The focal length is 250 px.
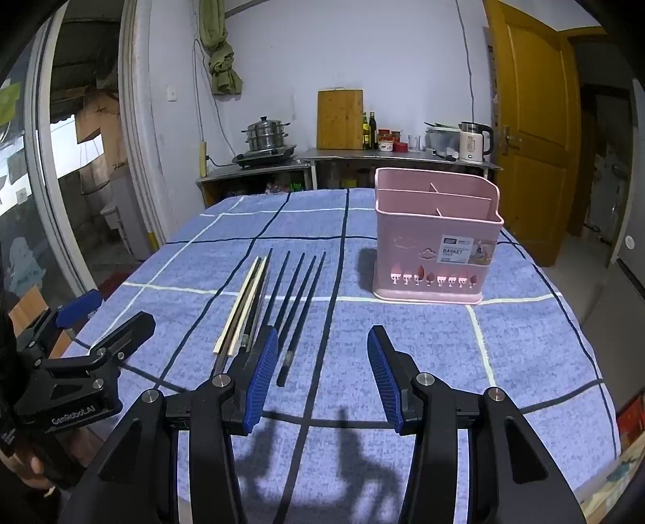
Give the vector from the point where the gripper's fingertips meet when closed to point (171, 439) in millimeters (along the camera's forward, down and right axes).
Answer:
(-73, 18, -49)

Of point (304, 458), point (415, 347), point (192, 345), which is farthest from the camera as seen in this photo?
point (192, 345)

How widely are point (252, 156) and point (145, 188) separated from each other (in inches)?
25.52

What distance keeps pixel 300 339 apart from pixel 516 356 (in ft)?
0.770

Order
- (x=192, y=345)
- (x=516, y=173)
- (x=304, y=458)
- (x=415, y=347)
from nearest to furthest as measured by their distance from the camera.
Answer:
(x=304, y=458)
(x=415, y=347)
(x=192, y=345)
(x=516, y=173)

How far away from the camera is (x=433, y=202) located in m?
0.258

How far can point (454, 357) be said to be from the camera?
206 mm

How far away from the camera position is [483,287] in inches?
11.09

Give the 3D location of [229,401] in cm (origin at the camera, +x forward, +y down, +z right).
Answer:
(6.7, 4.1, -2.9)

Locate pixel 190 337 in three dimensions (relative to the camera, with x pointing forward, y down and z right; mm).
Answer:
(259, 78, -154)

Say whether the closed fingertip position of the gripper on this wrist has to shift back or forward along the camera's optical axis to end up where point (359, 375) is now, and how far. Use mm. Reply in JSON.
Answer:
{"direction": "forward", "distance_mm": 77}

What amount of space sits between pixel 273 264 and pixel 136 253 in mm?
2058

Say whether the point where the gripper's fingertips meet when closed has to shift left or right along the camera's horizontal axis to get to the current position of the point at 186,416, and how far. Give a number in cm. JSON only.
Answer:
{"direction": "left", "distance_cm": 4.4}

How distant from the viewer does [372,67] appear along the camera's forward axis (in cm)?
121.6

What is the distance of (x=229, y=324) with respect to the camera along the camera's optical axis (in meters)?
0.273

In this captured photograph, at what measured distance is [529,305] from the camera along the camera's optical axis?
238 mm

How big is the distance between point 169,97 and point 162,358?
145.7 cm

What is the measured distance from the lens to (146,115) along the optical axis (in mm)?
865

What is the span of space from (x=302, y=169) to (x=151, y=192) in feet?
2.820

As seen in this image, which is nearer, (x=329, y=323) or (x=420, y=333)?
(x=420, y=333)

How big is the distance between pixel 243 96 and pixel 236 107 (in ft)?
0.357

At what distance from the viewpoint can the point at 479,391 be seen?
17.0 centimetres

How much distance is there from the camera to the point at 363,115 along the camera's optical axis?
1367mm

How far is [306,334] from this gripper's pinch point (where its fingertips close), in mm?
130

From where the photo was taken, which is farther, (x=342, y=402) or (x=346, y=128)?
(x=346, y=128)

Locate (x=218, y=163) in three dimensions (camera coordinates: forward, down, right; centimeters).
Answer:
(151.9, -76.0, -71.6)
